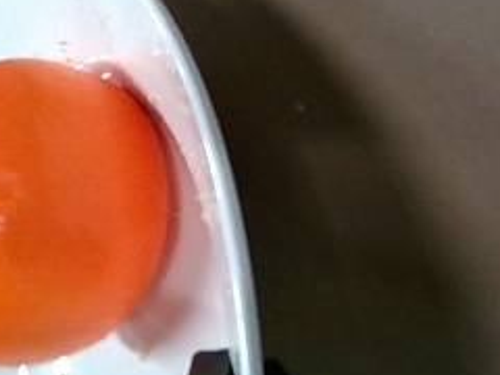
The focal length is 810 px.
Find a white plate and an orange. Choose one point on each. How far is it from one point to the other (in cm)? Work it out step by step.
White plate: at (71, 3), depth ~ 21.1 cm
Orange: at (23, 190), depth ~ 18.1 cm
Difference across the image ~ 4.6 cm
Depth difference = 21.1 - 18.1 = 3.0 cm
Straight-line distance = sqrt(difference across the image**2 + depth difference**2) = sqrt(4.6**2 + 3.0**2) = 5.5 cm
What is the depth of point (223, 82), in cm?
18.9
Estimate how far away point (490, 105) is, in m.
0.131
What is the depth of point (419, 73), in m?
0.141
